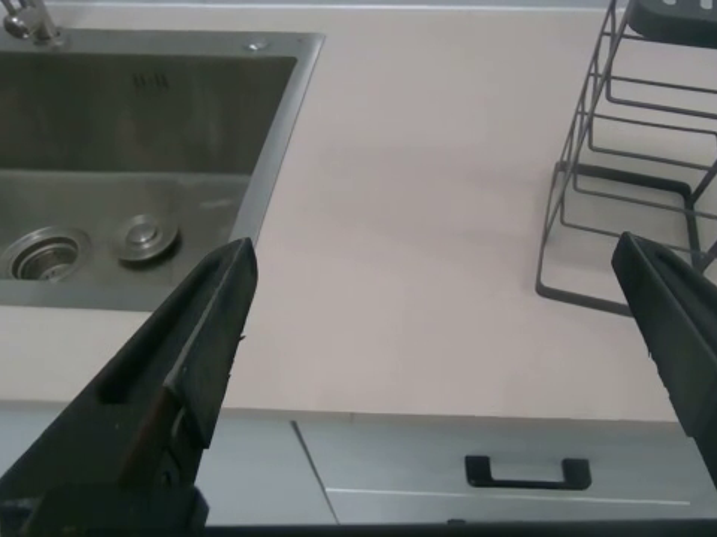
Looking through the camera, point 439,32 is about 58.2 cm away.
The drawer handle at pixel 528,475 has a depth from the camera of 35.8 cm.
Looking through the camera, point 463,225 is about 37.2 cm away.
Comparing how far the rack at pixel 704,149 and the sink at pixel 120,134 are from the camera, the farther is the sink.
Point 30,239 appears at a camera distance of 61.0 cm.
